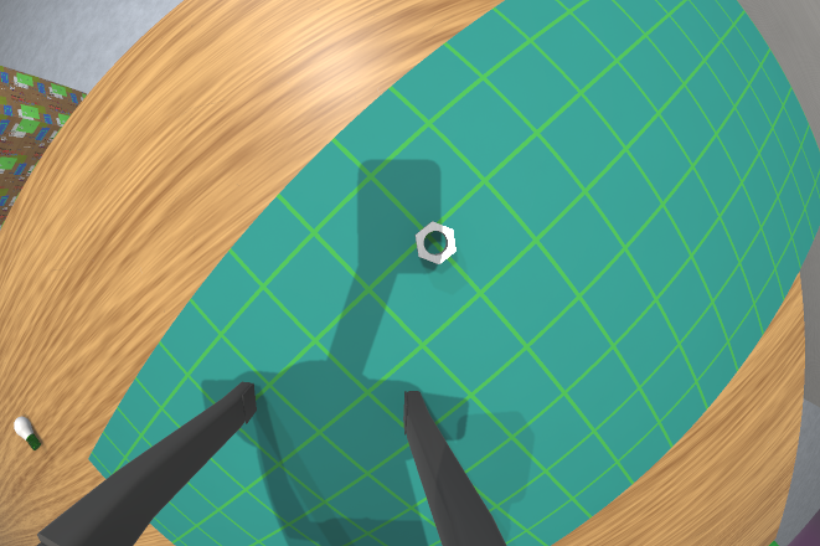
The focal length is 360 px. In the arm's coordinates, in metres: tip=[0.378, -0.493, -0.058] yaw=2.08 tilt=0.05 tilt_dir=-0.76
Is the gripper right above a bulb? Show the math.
Bulb: pixel (26, 432)
Where the gripper would land: (328, 399)
Offset right in the image ≈ -0.295 m
Offset up in the image ≈ -0.081 m
Image right, in the arm's axes = (cos(yaw), sin(yaw)) = (cos(2.08), sin(2.08)) = (-0.487, 0.873)
Image up, in the arm's axes = (-sin(yaw), cos(yaw)) = (-0.873, -0.487)
Move = offset right * image right + offset up * image up = -0.295 * (-0.487, 0.873) + (-0.081) * (-0.873, -0.487) = (0.214, -0.218) m
Goal = tip + move = (0.378, -0.493) + (0.214, -0.218) = (0.592, -0.711) m
Length of the move = sqrt(0.214^2 + (-0.218)^2) = 0.305 m
Lined up (within 0.02 m)? 0.305 >= 0.02, so no
